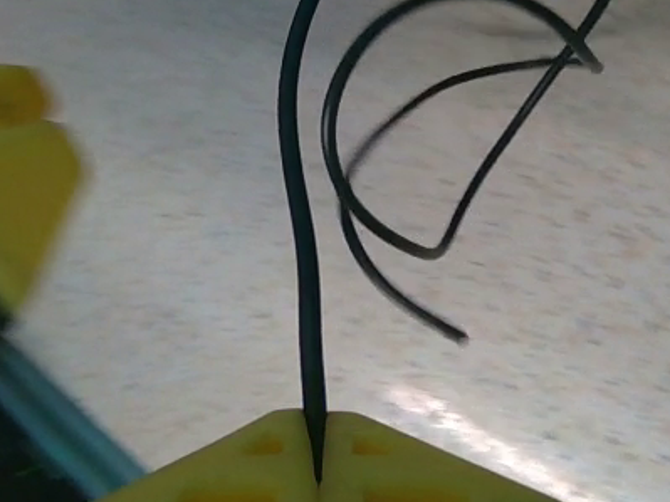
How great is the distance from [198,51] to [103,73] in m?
0.083

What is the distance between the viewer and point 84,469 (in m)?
0.397

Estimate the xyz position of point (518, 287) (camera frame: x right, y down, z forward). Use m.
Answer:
(0.066, 0.013, 0.241)

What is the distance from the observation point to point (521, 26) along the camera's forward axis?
235 mm

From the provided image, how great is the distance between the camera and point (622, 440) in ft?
0.733

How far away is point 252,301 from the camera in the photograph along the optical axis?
1.035 feet

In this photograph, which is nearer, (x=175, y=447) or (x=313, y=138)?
(x=313, y=138)

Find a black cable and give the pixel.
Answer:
(296,197)

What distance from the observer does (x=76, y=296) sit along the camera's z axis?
0.398 metres

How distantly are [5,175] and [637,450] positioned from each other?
204 millimetres

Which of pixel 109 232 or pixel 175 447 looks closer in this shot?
pixel 175 447

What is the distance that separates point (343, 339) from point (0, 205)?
0.182m

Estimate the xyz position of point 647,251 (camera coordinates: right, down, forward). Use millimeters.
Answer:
(101, 0, 216)

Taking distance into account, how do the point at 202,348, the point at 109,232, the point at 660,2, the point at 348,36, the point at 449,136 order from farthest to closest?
the point at 109,232, the point at 202,348, the point at 348,36, the point at 449,136, the point at 660,2

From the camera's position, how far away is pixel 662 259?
21.3 centimetres

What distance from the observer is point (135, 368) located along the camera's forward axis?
0.368 metres

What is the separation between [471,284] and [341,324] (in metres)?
0.062

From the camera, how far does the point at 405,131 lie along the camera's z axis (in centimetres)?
26.4
